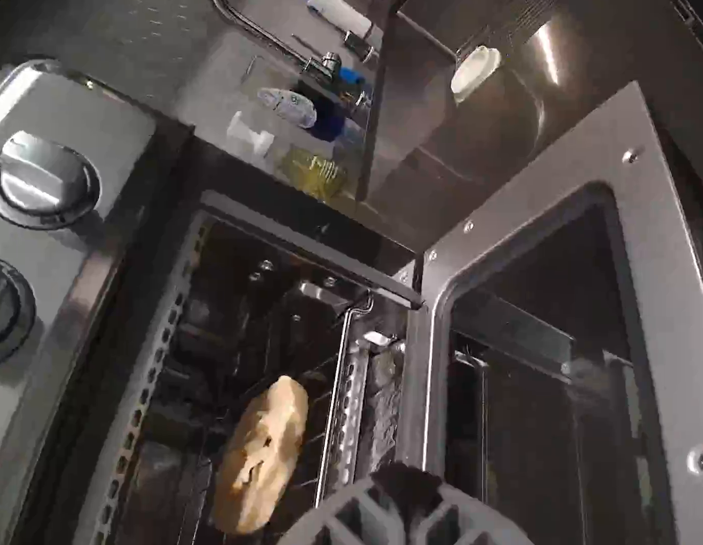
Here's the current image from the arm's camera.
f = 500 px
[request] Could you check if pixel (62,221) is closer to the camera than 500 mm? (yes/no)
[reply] Yes
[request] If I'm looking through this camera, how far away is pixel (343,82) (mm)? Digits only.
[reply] 1026
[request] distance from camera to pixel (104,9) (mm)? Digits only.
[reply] 826
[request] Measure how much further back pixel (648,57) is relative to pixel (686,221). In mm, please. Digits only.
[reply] 174
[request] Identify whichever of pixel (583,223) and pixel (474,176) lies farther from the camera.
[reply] pixel (474,176)
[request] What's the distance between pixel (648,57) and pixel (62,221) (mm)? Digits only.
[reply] 405
